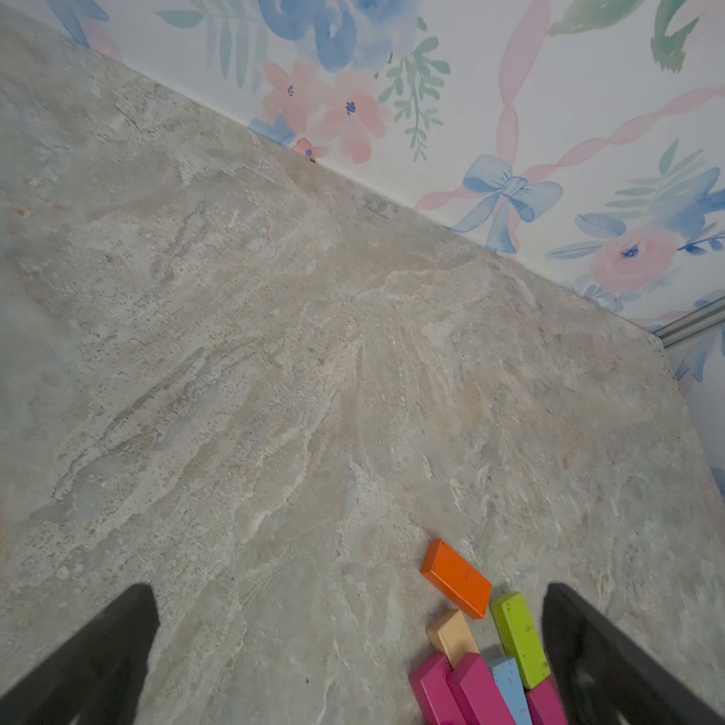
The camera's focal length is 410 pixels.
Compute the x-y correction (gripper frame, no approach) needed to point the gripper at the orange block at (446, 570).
Right 79 millimeters / down 201 millimeters.
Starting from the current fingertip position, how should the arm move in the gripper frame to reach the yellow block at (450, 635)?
Right 77 millimeters / down 226 millimeters / forward 131 millimeters.
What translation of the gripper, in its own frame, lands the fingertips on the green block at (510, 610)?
Right 139 millimeters / down 245 millimeters / forward 163 millimeters.
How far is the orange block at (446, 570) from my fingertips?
Around 273 millimeters.
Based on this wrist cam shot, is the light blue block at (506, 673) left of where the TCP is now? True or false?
False.
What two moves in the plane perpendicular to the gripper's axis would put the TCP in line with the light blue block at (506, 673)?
Right 126 millimeters / down 264 millimeters.
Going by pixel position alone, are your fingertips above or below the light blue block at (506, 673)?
Above.
